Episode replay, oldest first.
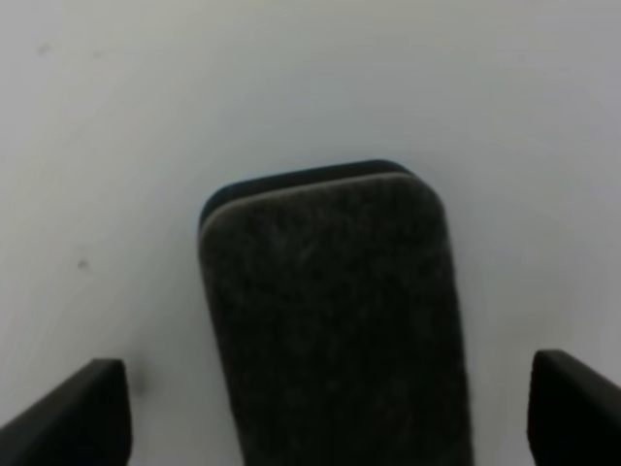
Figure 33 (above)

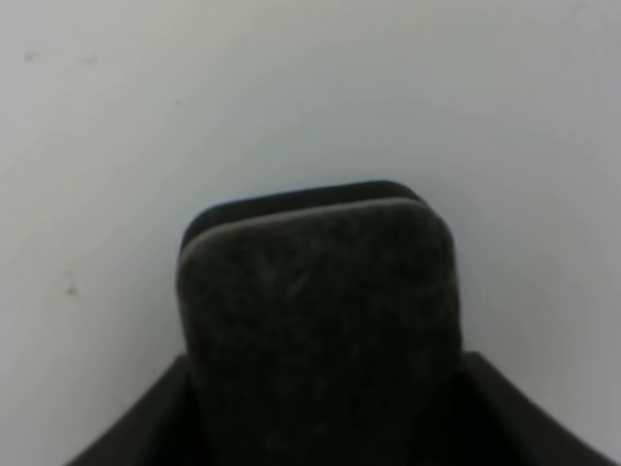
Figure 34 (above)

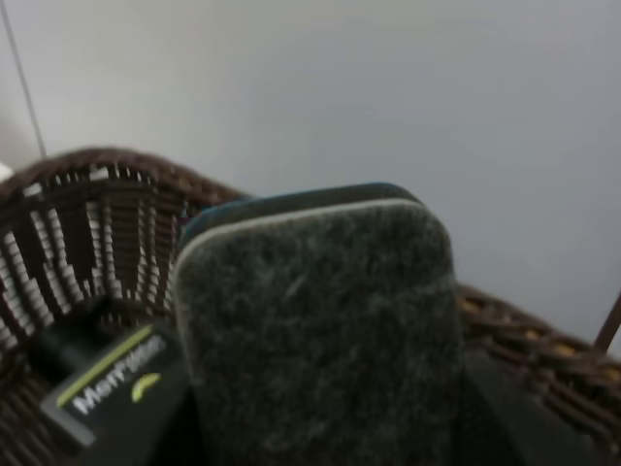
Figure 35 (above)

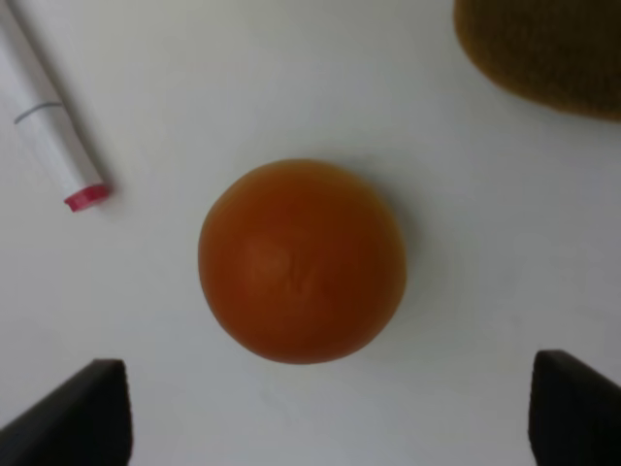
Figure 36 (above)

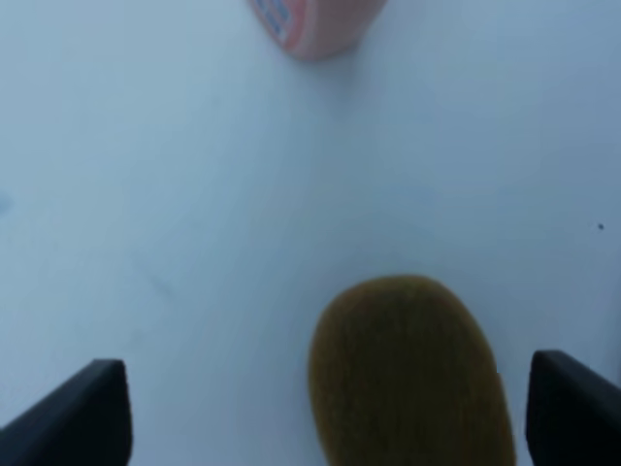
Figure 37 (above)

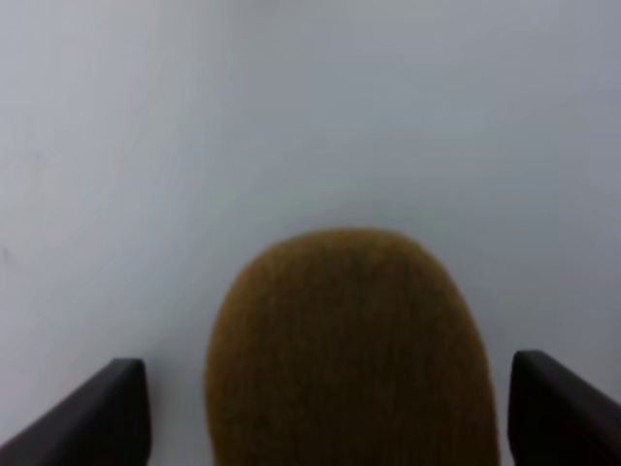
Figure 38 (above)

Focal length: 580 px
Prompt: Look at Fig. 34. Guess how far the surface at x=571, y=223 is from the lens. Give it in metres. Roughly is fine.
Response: 0.13 meters

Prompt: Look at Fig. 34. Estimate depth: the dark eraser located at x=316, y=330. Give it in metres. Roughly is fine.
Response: 0.10 meters

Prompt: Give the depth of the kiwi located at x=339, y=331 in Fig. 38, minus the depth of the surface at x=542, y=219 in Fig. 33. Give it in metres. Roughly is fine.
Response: -0.04 meters

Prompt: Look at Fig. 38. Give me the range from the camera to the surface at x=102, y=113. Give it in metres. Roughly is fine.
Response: 0.12 meters

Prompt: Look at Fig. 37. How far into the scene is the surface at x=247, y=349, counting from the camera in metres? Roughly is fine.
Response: 0.19 meters

